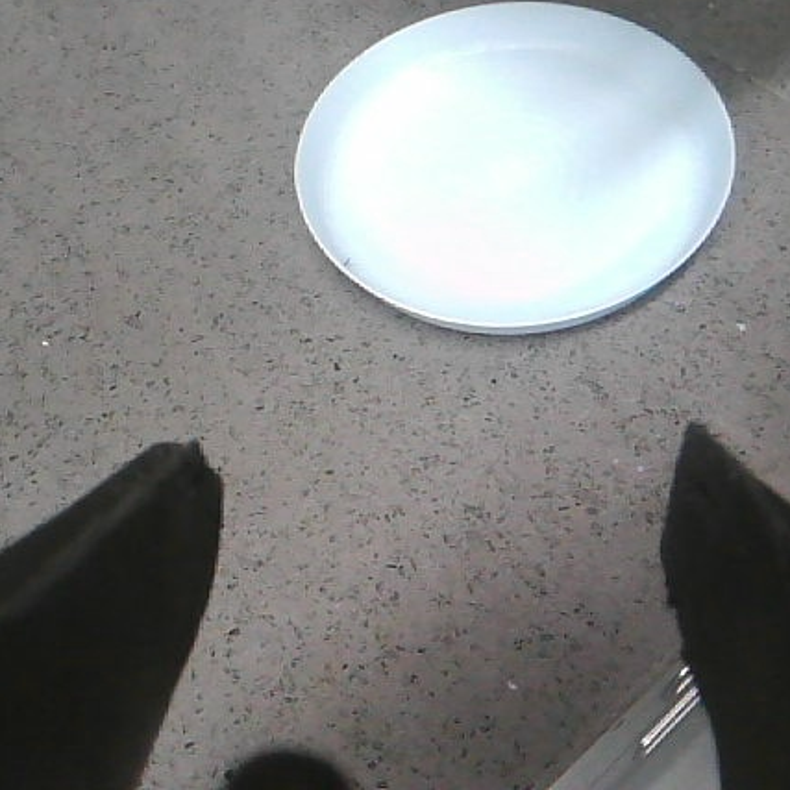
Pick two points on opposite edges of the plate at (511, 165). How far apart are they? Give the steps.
Actual size ≈ 18.3 cm
Edge pixels: (295, 168), (733, 168)
Size in pixels = 733 - 295 = 438 px
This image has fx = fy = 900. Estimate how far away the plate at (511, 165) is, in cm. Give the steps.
Distance = focal length × actual size / size in pixels = 900 × 18.3 / 438 = 37.6 cm
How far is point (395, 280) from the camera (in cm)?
36.5
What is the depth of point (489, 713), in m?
0.278
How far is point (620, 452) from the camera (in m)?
0.322
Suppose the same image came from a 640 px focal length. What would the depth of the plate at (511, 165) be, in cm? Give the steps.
Distance = focal length × actual size / size in pixels = 640 × 18.3 / 438 = 26.7 cm
